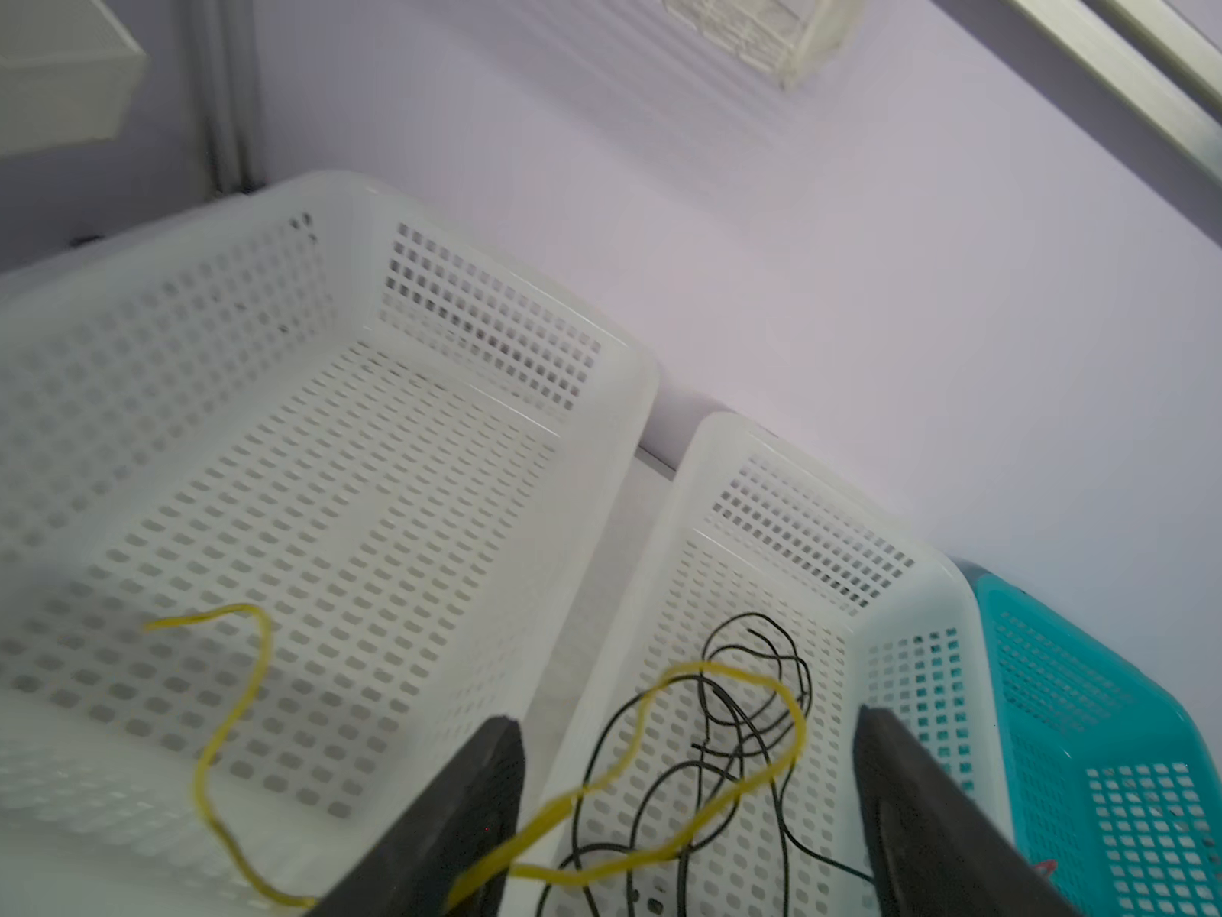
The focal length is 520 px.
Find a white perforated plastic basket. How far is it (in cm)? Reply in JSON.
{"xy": [303, 412], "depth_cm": 34.8}
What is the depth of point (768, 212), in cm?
34.7
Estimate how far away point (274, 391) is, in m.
0.34
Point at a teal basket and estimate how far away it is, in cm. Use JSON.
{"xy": [1123, 810], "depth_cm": 46.5}
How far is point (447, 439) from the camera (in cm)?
38.8
